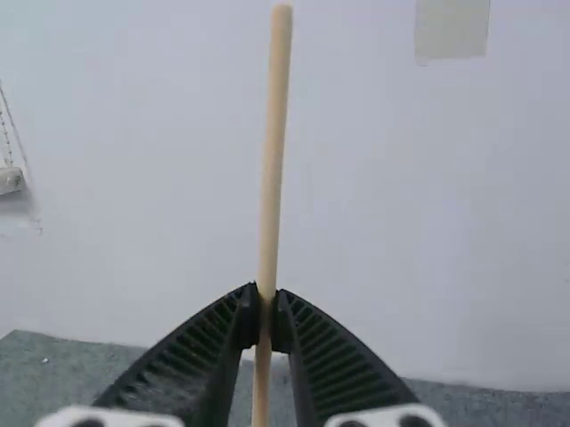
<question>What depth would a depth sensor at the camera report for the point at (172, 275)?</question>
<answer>About 498mm.</answer>
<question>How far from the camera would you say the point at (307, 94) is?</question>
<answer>About 367mm.</answer>
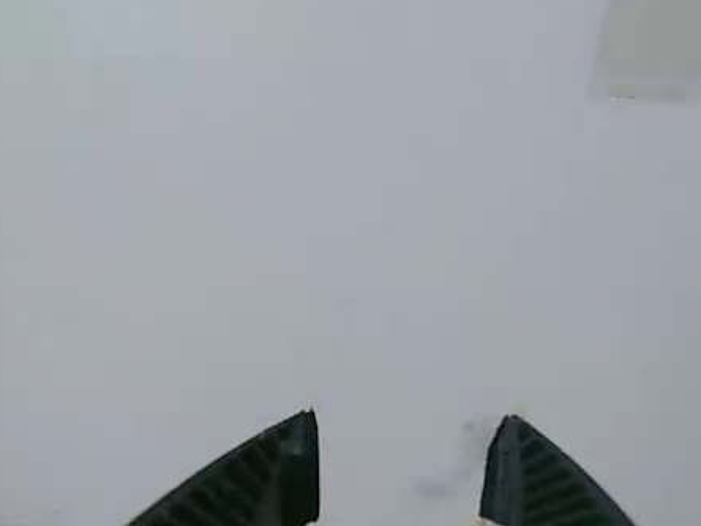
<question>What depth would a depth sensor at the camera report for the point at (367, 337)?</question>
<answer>About 419mm.</answer>
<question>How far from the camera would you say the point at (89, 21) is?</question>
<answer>About 428mm.</answer>
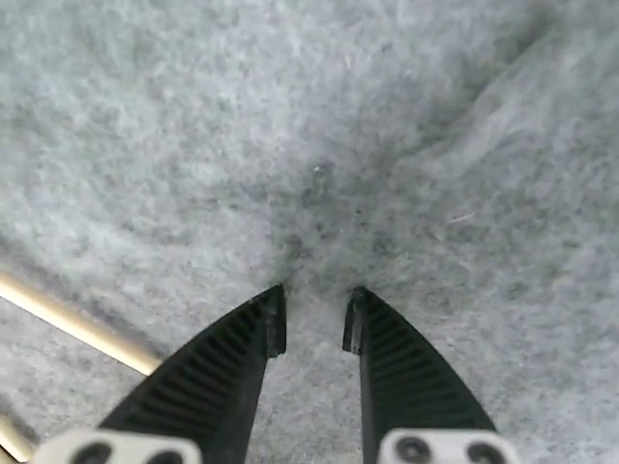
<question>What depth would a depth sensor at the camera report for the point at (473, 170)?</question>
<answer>About 99mm.</answer>
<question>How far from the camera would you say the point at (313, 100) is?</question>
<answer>About 94mm.</answer>
